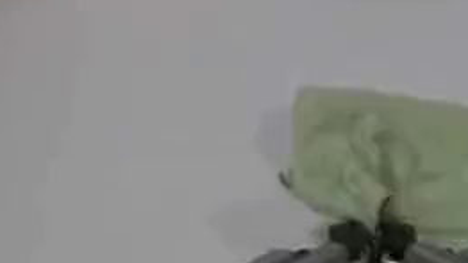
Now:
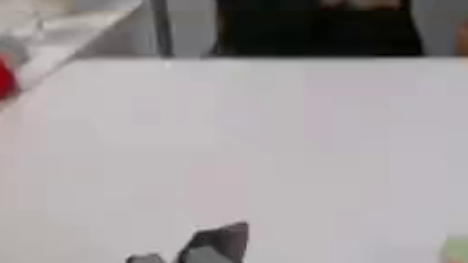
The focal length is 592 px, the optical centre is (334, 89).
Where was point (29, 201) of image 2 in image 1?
[131, 3]
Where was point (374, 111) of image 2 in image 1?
out of view
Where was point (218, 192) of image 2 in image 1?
[321, 7]
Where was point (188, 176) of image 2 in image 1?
out of view
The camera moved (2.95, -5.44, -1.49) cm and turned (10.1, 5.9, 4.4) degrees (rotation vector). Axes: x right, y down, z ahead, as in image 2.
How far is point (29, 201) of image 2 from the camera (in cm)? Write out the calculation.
Match in image 1: (131, 3)
Lens distortion: small
Corrected for the turn = (131, 3) rotated by (-10.1, -5.9, -4.4) degrees = (60, 125)
Shift in y = 125 − 201 = -76 px
Pixels from centre = 125 − 89 = 36 px
Depth = (focal length × move down − pixels from centre × move ahead) ÷ shift = (592 × (-5.44) − 36 × (-1.49)) ÷ (-76) = (-3220.48 − (-53.64)) ÷ (-76) = -3166.84 ÷ (-76) = 41.7 cm
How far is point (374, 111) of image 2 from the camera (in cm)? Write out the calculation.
Match in image 1: out of view, so can't triangulate
Depth by eye ≈ 53.4 cm
